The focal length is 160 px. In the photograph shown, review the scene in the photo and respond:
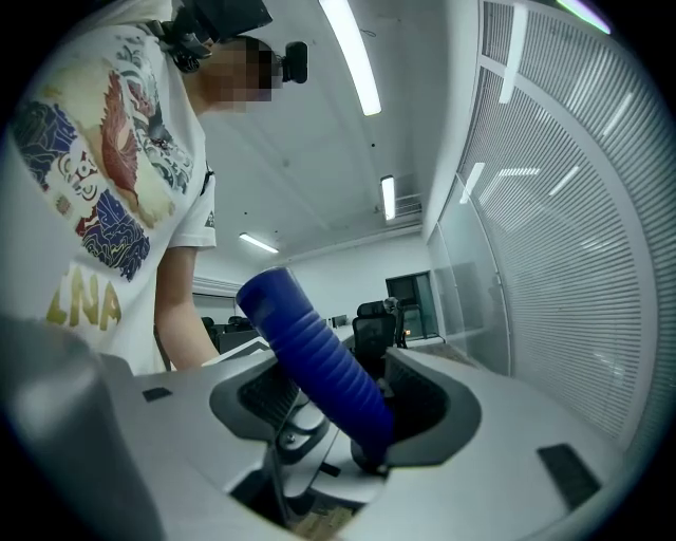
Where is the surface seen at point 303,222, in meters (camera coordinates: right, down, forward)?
(-0.998, -1.236, 4.059)

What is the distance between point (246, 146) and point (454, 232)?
347.0 centimetres

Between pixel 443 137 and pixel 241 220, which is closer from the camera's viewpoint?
pixel 443 137

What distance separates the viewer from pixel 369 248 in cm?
436.0

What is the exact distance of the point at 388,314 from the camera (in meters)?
1.59

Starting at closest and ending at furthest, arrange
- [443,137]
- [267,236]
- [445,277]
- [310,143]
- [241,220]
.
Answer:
[443,137] < [310,143] < [445,277] < [241,220] < [267,236]

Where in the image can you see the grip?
(318, 358)

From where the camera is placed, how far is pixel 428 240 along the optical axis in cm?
345.4

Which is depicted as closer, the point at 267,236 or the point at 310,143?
the point at 310,143

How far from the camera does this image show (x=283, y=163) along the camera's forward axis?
7.964 feet

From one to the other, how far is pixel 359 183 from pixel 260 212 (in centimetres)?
238.2

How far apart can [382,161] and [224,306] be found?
5.47 meters

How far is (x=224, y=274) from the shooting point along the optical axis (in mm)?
4001

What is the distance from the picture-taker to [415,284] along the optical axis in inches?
158.77

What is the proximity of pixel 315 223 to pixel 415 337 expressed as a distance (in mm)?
4103

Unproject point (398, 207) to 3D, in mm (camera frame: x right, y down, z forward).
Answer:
(1428, -1530, 3692)

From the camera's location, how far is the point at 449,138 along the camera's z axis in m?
1.29

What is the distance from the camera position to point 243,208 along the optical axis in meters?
3.16
